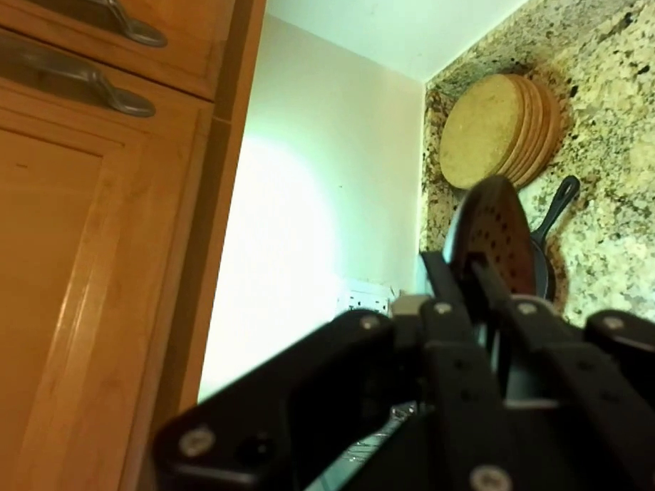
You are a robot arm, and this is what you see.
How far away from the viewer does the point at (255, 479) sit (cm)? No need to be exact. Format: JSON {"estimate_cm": 8}
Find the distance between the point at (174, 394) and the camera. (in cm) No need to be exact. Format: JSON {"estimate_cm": 32}
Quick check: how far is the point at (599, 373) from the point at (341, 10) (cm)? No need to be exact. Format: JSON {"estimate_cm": 78}
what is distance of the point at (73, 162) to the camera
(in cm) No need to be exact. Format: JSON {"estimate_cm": 31}
